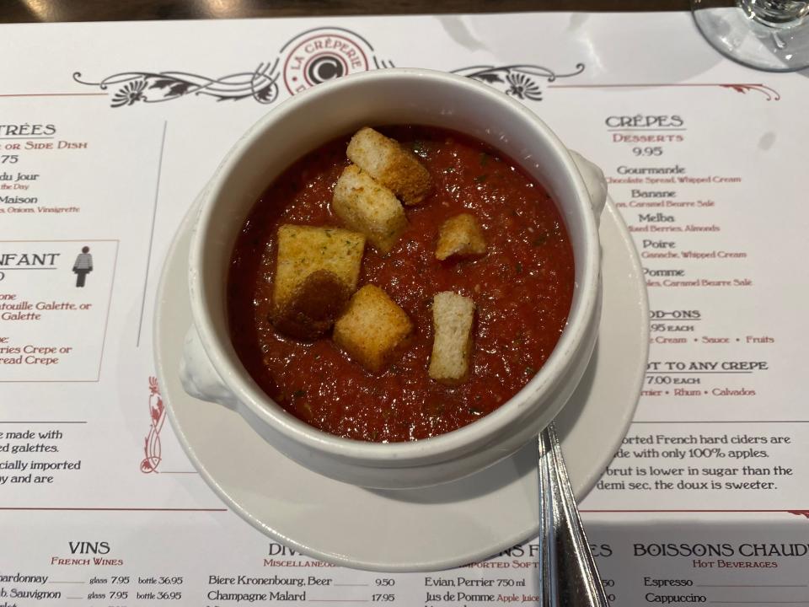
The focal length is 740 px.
**Question:** I want the one farther from the camera, the white saucer or point column 755, row 139.
(1) point column 755, row 139
(2) the white saucer
**Answer:** (1) point column 755, row 139

**Question:** How far is the crouton at column 313, row 277 from where the picture was taken?
(1) 10.4 cm
(2) 22.3 cm
**Answer:** (2) 22.3 cm

**Question:** What's the camera's distance to point column 354, row 51?
(1) 30.2 cm
(2) 50.5 cm
**Answer:** (1) 30.2 cm

**Question:** Compute the norm of the vector from point column 246, row 255 to the white saucer at column 427, row 509.
(1) 9.7 cm
(2) 14.8 cm
**Answer:** (1) 9.7 cm

**Question:** Distance, point column 354, row 51 to the crouton at column 313, row 277?
(1) 87.7 cm
(2) 23.7 cm
(3) 12.4 cm
(4) 45.6 cm
**Answer:** (3) 12.4 cm

**Question:** Tell me the distance between point column 440, row 380 and point column 755, row 139.
(1) 16.3 cm
(2) 28.6 cm
**Answer:** (1) 16.3 cm

